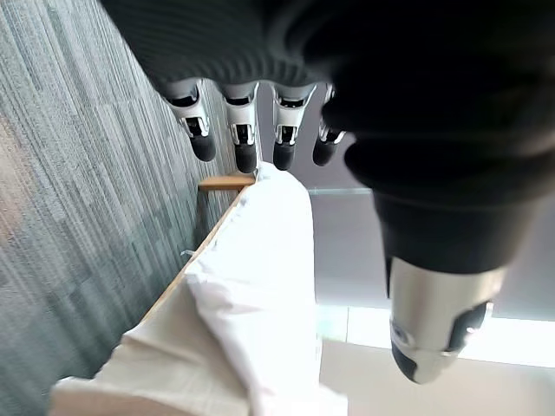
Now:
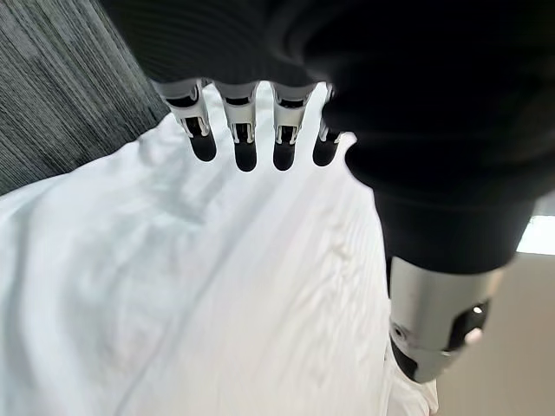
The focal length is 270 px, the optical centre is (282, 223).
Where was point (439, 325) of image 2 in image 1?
on the gripper
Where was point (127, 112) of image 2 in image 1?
[112, 245]
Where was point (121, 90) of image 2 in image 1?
[112, 229]
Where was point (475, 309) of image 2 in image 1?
on the gripper
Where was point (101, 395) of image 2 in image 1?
out of view
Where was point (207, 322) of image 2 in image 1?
out of view
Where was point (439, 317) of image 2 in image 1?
on the gripper
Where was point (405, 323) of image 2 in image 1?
on the gripper
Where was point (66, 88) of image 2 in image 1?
[72, 234]
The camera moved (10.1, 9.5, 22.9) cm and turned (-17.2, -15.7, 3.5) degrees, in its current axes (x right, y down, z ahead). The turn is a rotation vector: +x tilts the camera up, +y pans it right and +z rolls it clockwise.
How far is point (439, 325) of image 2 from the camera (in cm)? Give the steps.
Same point in image 1: it moves with the camera, so can't triangulate
Depth by eye ≈ 7.9 cm
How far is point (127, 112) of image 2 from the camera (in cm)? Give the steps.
Same point in image 1: (112, 245)
Lens distortion: small
With the camera's turn undone = (112, 245) rotated by (17.2, 15.7, -3.5) degrees = (200, 172)
Parallax in x = 200 − 127 = 73 px
Pixels from centre = 200 − 282 = -82 px
Depth = (focal length × move right − pixels from centre × move ahead) ÷ parallax = (270 × 10.1 − (-82) × 22.9) ÷ 73 = (2727 − (-1877.8)) ÷ 73 = 4604.8 ÷ 73 = 63.1 cm
